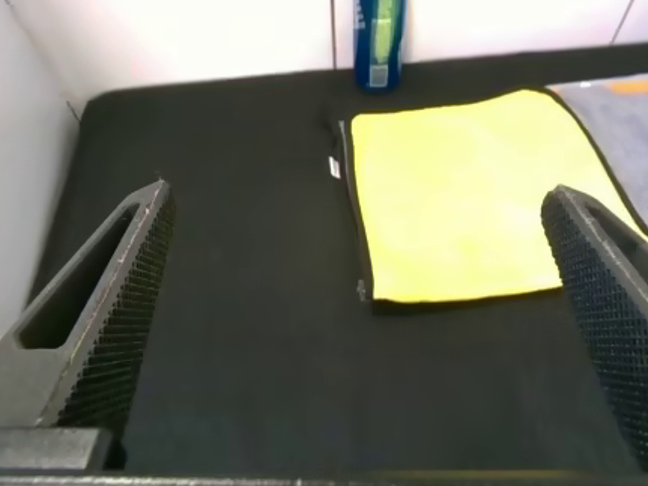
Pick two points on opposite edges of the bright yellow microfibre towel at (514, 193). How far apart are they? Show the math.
Physical span ≈ 28.5 cm
Opposite edges: (361, 216), (609, 179)
Apparent span = sqrt((609 - 361)^2 + (216 - 179)^2) = 251 px
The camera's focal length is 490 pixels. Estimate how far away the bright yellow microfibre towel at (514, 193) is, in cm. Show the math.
Depth = focal length * physical span / apparent span = 490 * 28.5 / 251 = 55.6 cm
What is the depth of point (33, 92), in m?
0.608
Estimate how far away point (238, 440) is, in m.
0.419
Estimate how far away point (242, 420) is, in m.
0.428
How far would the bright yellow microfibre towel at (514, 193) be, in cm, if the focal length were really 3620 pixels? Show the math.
Depth = focal length * physical span / apparent span = 3620 * 28.5 / 251 = 411.0 cm
